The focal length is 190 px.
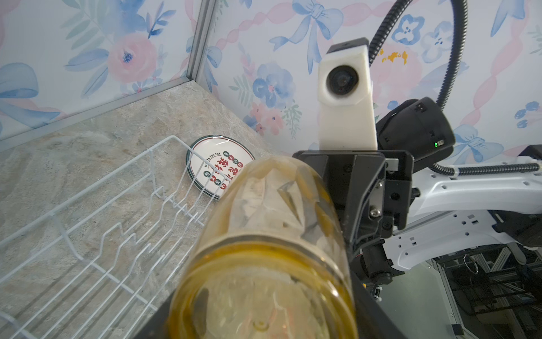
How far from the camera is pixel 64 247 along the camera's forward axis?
0.957 ft

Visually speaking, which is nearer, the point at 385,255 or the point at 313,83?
the point at 385,255

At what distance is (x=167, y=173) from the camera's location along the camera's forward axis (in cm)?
44.4

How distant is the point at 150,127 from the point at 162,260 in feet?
1.035

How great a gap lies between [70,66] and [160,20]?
9.12 inches

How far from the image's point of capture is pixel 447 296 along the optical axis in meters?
0.742

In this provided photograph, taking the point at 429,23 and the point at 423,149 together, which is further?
the point at 429,23

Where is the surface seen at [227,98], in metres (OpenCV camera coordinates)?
(-0.150, -0.275, 0.737)

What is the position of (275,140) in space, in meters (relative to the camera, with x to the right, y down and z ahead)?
(0.036, -0.124, 0.765)

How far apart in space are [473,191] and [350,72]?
265 mm

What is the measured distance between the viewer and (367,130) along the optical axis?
14.9cm

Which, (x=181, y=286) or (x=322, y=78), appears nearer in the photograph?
(x=181, y=286)

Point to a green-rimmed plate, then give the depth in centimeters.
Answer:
(219,164), 52.1 centimeters

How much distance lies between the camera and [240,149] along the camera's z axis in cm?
57.5

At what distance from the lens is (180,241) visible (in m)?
0.377

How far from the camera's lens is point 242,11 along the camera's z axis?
565 millimetres

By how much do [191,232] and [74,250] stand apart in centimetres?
17.3

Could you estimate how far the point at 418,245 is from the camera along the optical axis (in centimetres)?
39.1
